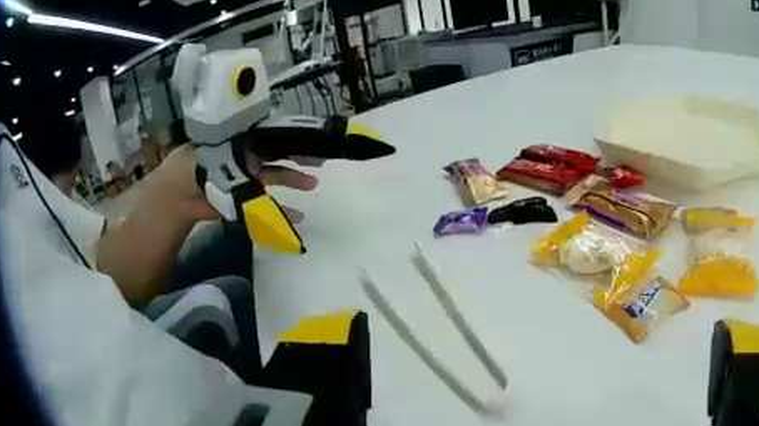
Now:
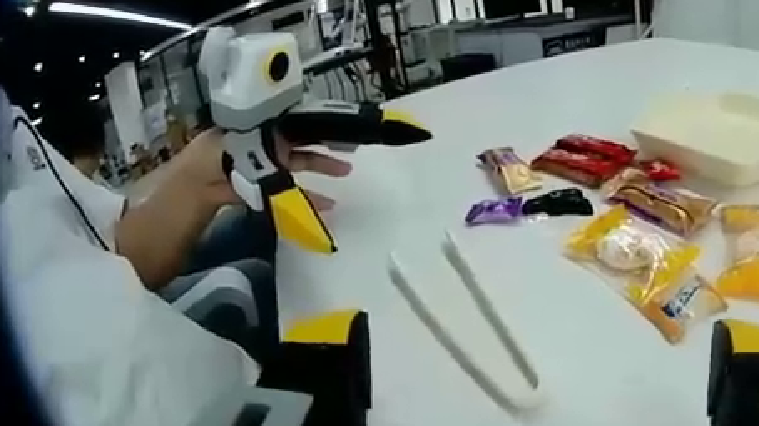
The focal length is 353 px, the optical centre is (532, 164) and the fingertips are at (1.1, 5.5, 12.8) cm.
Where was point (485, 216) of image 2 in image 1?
[452, 226]
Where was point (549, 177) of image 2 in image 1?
[513, 187]
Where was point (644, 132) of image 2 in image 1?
[607, 140]
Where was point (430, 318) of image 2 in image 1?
[402, 326]
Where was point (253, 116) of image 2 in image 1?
[223, 130]
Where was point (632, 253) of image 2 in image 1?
[594, 257]
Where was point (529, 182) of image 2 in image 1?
[494, 192]
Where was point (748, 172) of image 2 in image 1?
[709, 175]
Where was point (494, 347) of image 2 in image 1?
[463, 352]
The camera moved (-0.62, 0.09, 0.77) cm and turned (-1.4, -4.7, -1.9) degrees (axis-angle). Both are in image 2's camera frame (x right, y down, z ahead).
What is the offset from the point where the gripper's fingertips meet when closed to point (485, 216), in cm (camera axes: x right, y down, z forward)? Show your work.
Same point in image 1: (452, 226)
Lens distortion: small
With the camera's turn undone = (452, 226) rotated by (1.4, 4.7, 1.9) degrees = (480, 214)
Shift in x = 480 - 485 = -5 px, too small to triangulate
Depth ≈ 26.4 cm
Right of the camera = (x - centre x) × depth / focal length = (485 - 532) × 26.4 / 353 = -3.5 cm
Down from the camera = (y - centre y) × depth / focal length = (216 - 164) × 26.4 / 353 = 3.9 cm
Offset = (right, down, depth) - fingertips = (-3.5, 3.9, 26.4) - (1.1, 5.5, 12.8) = (-4.6, -1.6, 13.6) cm
Is that point where the fingertips would close? no
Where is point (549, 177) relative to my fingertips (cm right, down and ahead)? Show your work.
Same point in image 1: (513, 187)
Lens distortion: small
With the camera's turn undone = (513, 187) rotated by (1.4, 4.7, 1.9) degrees = (541, 178)
Shift in x = 541 - 549 = -8 px, too small to triangulate
Depth ≈ 31.6 cm
Right of the camera = (x - centre x) × depth / focal length = (549 - 532) × 31.6 / 353 = 1.5 cm
Down from the camera = (y - centre y) × depth / focal length = (177 - 164) × 31.6 / 353 = 1.2 cm
Offset = (right, down, depth) - fingertips = (1.5, 1.2, 31.6) - (1.1, 5.5, 12.8) = (0.4, -4.3, 18.8) cm
Is that point where the fingertips would close? no
